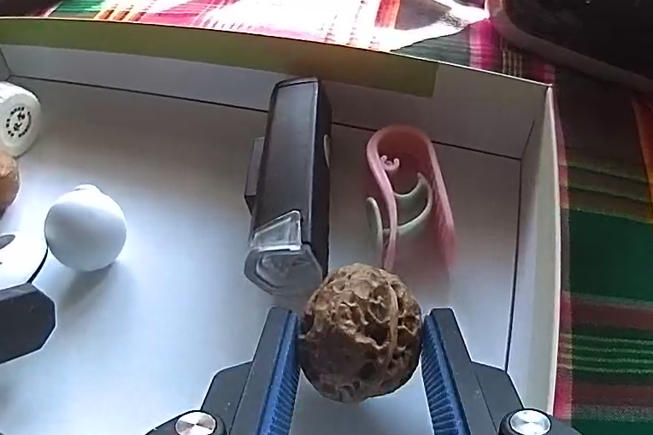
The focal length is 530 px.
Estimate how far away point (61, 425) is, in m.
0.118
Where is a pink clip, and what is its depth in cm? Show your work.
Location: (403, 164)
Edges: (368, 208), (445, 191)
Size in the image = sqrt((445 - 368)^2 + (208 - 191)^2) = 79 px
Real size: about 2.3 cm
Depth = focal length * real size / size in the image = 530 * 2.3 / 79 = 15.4 cm
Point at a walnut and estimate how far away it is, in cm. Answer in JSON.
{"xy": [361, 322], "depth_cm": 10.9}
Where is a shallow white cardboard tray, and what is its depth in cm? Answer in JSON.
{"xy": [147, 114], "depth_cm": 19.6}
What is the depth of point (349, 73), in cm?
17.5
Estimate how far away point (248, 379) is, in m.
0.093
